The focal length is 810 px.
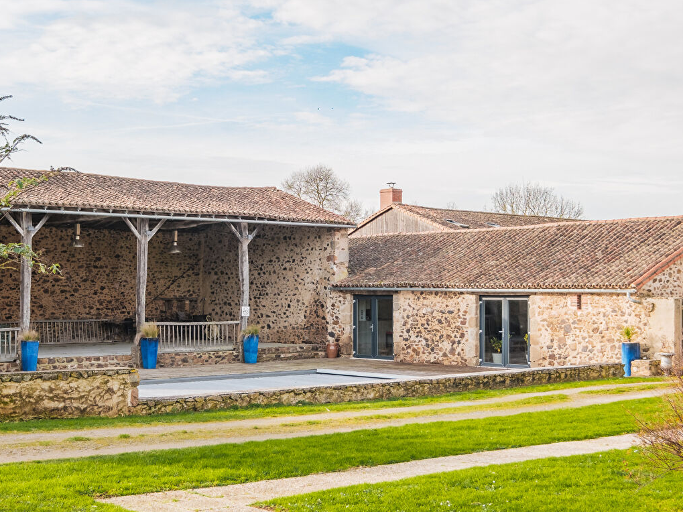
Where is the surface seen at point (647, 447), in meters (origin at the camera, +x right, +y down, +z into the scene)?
(2.43, 1.52, 6.46)

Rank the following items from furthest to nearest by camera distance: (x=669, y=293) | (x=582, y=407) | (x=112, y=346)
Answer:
(x=112, y=346) > (x=669, y=293) > (x=582, y=407)

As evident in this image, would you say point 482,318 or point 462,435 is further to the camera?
point 482,318

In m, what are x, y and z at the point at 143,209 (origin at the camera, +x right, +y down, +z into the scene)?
(-4.38, -1.03, 17.83)

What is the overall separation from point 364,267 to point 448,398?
9958 mm

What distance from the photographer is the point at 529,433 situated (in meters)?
9.65

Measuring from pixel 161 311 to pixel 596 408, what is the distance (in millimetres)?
16167

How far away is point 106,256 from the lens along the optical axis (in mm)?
23625

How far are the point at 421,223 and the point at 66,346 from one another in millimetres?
14027

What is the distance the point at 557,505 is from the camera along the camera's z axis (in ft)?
20.2

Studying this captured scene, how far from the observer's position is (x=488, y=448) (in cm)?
884

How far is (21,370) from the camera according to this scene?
654 inches

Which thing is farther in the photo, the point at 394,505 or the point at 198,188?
the point at 198,188

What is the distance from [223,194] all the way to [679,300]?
11.7 metres

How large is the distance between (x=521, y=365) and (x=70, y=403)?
429 inches

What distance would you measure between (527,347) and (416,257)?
503cm

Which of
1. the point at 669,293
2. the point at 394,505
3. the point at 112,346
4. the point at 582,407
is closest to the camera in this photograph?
the point at 394,505

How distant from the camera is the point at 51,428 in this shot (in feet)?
33.7

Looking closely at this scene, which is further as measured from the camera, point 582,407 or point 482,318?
point 482,318

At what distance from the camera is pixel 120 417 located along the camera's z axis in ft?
37.6

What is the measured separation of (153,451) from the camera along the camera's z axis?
8564 millimetres

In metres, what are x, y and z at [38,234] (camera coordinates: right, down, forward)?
(-8.37, -0.58, 22.18)

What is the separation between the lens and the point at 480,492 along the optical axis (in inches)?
259
